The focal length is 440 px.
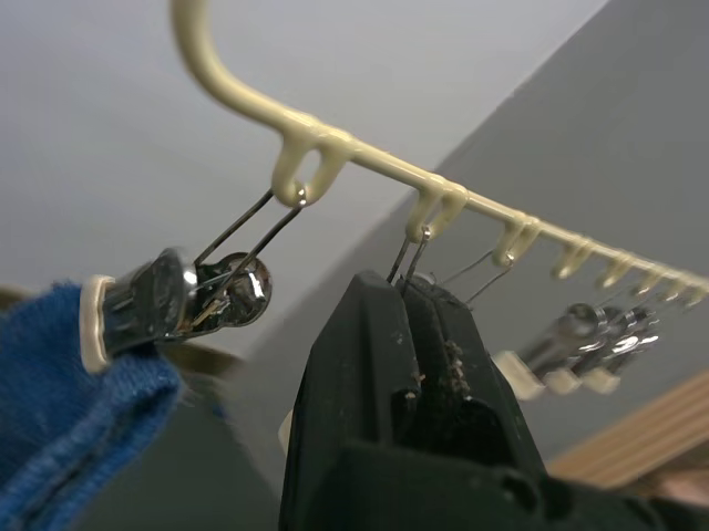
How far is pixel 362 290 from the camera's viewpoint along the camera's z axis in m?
0.08

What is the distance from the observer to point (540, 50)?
809 mm

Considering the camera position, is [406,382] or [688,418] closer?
[406,382]

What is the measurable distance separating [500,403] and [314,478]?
0.03 meters

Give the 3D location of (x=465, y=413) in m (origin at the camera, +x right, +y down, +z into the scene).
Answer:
(0.017, 0.022, 0.065)

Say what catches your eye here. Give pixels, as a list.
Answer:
- blue sock (69, 413)
- end clip (183, 298)

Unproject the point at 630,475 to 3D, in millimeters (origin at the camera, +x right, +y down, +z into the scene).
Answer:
(295, 222, 452)

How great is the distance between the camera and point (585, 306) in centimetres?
19.2

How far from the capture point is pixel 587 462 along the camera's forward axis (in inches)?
18.99

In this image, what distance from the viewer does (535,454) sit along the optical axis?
0.06 m

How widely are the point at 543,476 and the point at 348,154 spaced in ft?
0.25

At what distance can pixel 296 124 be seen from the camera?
3.46 inches

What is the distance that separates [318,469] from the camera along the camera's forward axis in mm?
63

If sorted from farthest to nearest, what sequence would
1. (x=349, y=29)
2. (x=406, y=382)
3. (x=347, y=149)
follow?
(x=349, y=29), (x=347, y=149), (x=406, y=382)

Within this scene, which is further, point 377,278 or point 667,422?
point 667,422

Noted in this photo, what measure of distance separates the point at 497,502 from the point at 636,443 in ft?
1.68

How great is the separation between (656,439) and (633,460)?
0.03 meters

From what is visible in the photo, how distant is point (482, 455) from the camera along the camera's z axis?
6.3 cm
